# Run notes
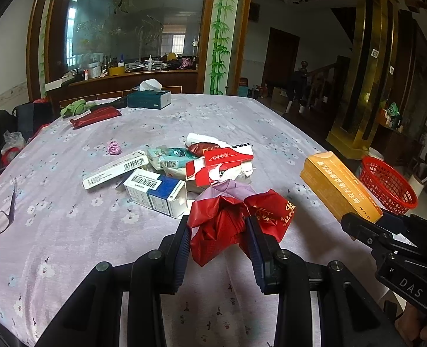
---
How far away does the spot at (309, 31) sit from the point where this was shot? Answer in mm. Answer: 3369 mm
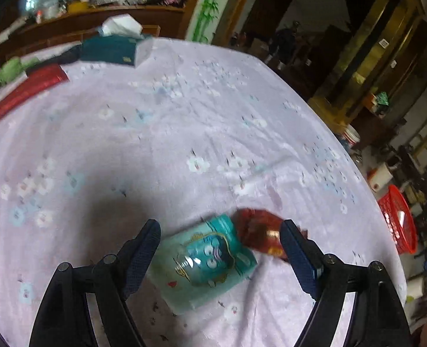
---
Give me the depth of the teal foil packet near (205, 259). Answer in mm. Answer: 116 mm
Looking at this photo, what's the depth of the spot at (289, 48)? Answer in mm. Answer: 2245 mm
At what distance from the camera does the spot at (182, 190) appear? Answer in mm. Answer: 168 mm
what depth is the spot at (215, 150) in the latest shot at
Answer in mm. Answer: 211 mm
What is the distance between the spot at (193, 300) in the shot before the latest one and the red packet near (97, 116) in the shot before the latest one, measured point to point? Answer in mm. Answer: 564 mm
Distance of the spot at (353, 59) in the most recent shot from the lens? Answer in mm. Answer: 1175 mm
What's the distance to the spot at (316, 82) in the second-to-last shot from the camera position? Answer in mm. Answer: 2644 mm
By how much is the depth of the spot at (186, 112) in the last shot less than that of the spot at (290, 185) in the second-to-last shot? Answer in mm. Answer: 51 mm
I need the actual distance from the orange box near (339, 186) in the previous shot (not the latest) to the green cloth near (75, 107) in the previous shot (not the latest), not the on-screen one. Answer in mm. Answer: 788 mm
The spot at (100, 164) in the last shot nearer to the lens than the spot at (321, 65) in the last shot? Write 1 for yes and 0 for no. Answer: 1
